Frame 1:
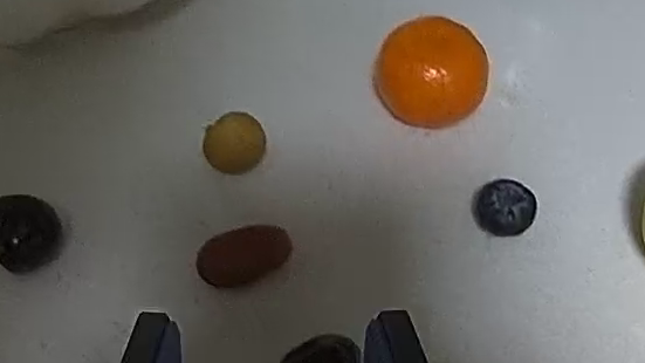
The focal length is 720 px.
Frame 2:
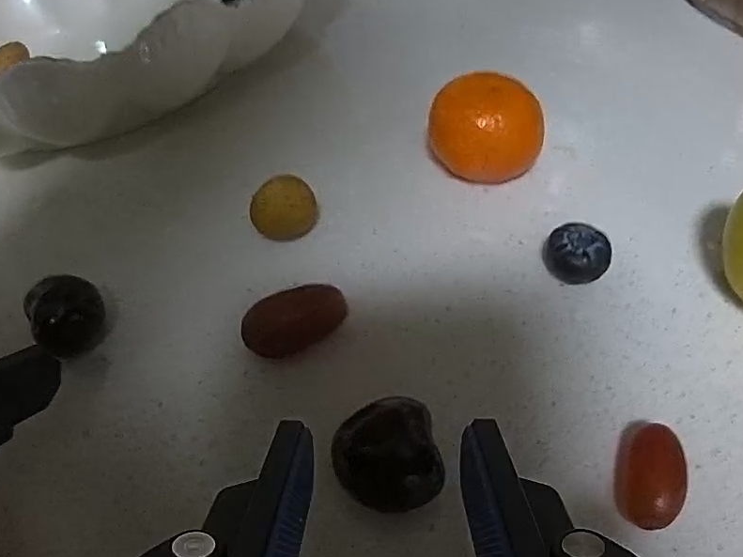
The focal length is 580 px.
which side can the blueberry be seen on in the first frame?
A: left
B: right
B
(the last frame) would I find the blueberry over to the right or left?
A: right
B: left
A
